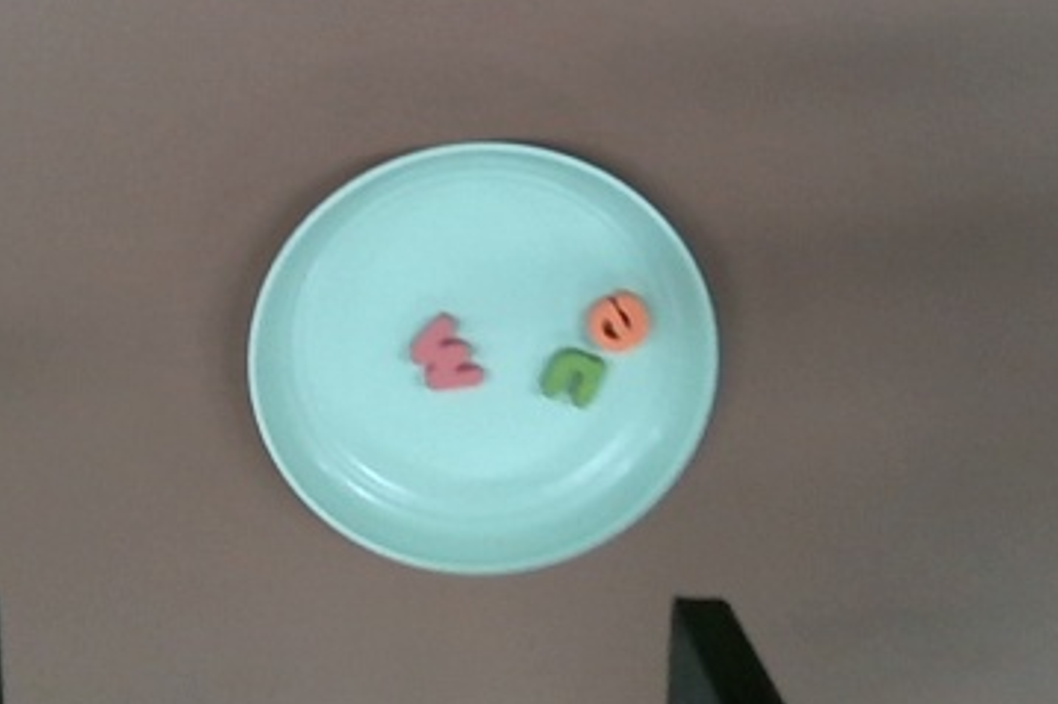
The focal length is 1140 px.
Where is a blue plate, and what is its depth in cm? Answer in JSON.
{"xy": [493, 475], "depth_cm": 52.1}
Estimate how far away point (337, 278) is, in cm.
48.9
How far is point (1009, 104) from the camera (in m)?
0.475
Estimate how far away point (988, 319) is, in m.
0.503
